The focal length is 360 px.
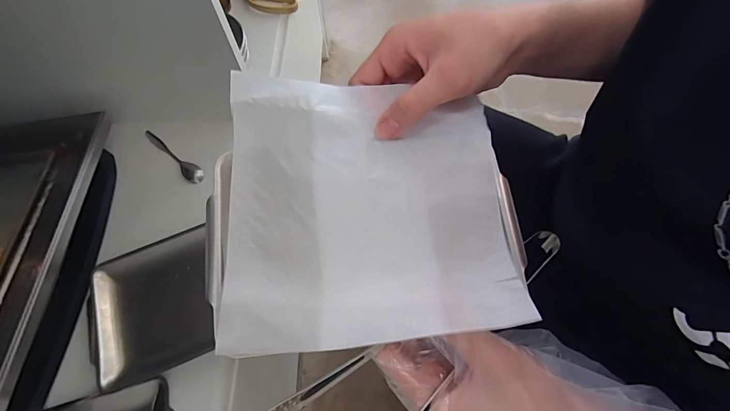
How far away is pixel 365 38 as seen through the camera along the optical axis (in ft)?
3.579

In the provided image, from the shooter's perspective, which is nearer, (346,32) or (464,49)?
(464,49)

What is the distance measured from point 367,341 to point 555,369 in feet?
0.426

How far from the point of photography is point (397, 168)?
0.871 feet

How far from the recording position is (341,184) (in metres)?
0.257

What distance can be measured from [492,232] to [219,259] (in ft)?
0.627

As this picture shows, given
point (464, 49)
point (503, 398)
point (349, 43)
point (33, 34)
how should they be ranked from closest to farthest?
point (503, 398) < point (464, 49) < point (33, 34) < point (349, 43)

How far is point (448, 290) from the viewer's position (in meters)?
0.242

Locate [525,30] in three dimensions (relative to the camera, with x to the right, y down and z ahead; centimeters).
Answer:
(11.7, -12.8, 26.4)

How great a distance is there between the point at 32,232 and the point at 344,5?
1087 millimetres

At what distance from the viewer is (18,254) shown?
0.351 meters

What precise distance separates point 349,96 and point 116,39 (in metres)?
0.330

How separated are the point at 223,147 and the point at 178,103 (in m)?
0.099

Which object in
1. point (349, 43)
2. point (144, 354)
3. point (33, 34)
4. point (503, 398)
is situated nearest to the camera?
point (503, 398)

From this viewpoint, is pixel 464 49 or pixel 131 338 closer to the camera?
pixel 464 49

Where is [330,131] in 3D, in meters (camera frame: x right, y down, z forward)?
(-0.026, -0.054, 0.264)

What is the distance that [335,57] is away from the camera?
3.505 ft

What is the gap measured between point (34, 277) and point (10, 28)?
10.72 inches

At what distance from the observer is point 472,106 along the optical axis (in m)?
0.286

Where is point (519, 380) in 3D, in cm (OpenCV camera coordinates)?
(9.5, 10.8, 22.2)

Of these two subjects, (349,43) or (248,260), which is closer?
(248,260)

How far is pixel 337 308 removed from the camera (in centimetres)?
23.4

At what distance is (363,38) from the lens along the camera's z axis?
1.093m
